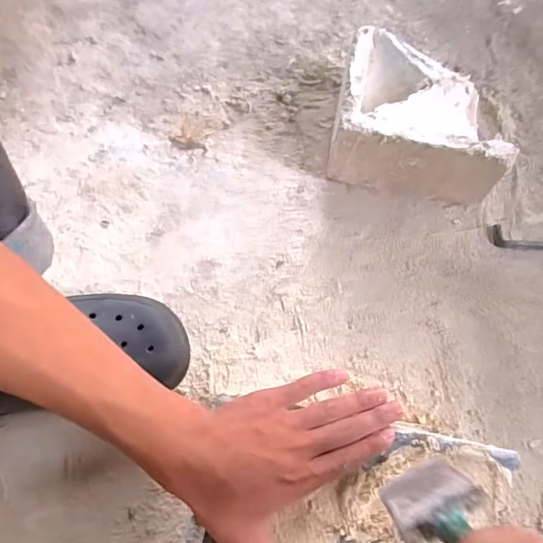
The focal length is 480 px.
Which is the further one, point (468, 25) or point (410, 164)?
point (468, 25)

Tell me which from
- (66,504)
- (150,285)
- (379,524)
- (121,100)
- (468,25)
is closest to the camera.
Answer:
(379,524)

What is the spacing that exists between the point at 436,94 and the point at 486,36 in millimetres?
237

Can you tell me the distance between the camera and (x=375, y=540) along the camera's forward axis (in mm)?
362

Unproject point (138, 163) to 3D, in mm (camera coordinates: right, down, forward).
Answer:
(-169, -138, 611)

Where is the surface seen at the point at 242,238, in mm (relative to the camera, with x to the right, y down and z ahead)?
(-35, -39, 575)

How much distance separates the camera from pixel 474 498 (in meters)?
0.287

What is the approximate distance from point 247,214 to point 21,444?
0.347 meters

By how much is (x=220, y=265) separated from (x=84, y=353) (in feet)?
0.949

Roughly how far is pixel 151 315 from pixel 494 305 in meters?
0.391

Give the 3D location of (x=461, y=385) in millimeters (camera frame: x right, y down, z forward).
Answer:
(211, 127, 535)

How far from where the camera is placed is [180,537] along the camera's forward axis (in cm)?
47.5

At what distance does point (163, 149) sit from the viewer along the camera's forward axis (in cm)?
62.0

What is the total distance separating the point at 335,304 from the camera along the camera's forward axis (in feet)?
1.828

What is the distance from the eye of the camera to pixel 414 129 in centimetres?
53.7

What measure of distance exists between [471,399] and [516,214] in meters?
0.244

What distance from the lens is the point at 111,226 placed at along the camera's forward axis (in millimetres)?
573

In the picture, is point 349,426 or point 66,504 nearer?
point 349,426

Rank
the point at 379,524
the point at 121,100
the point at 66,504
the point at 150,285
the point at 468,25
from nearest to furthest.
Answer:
the point at 379,524 → the point at 66,504 → the point at 150,285 → the point at 121,100 → the point at 468,25

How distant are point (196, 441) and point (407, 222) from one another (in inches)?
15.53

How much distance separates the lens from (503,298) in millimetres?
567

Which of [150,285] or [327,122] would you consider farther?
[327,122]

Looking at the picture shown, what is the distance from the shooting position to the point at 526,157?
638 mm
